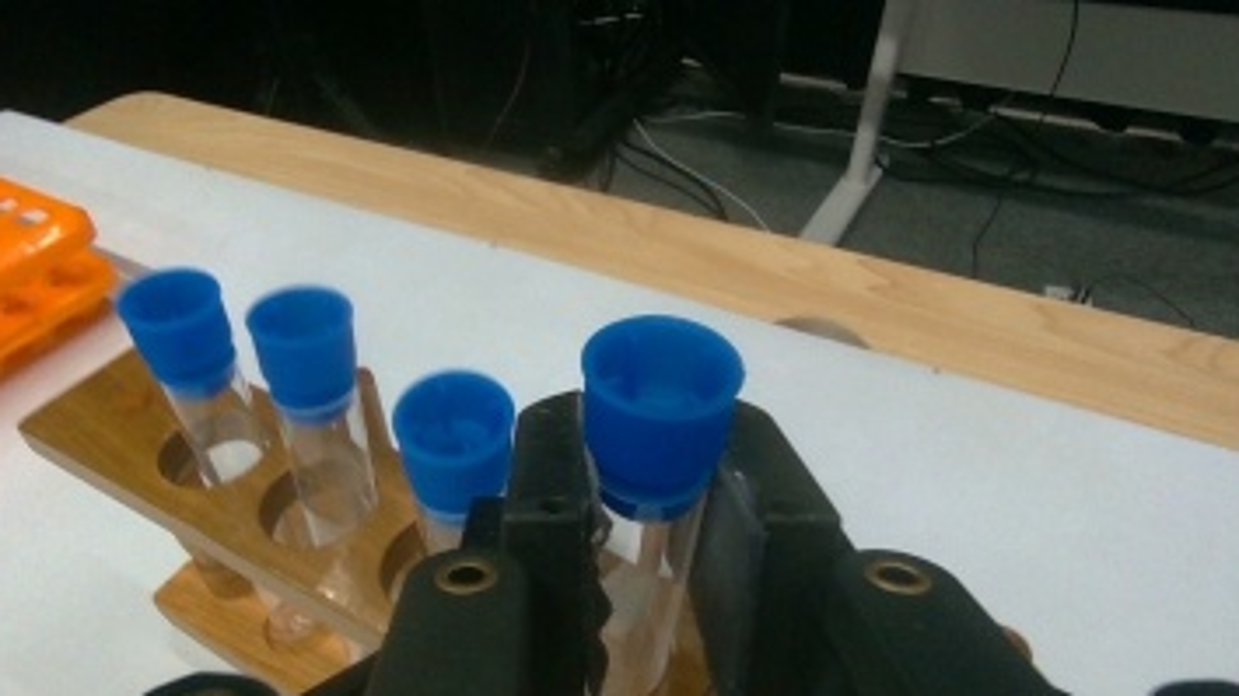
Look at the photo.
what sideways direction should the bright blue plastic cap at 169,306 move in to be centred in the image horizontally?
right
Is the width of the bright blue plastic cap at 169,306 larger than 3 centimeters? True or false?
false
